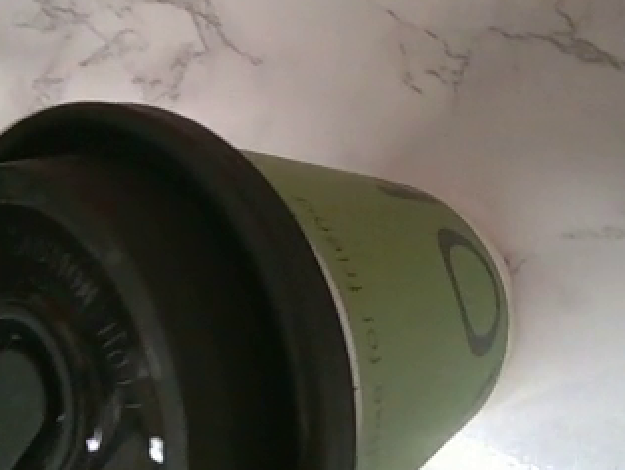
Input: closer to camera: point [498, 176] or point [213, 204]? Format: JSON
Output: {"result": "point [213, 204]"}
Input: Which lies at a shorter distance from the camera: point [486, 202] or point [283, 210]? Format: JSON
Output: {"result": "point [283, 210]"}
Input: Please tell me whether point [86, 353] or point [538, 333] is farther from the camera. Format: JSON
Output: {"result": "point [538, 333]"}
Input: If I'm looking through this camera, how far away is point [8, 381] in centimetres? Format: JSON
Output: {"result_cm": 11.3}
Input: What's the distance between point [486, 202] and point [8, 381] in centimetres? Format: JSON
Output: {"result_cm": 12.4}
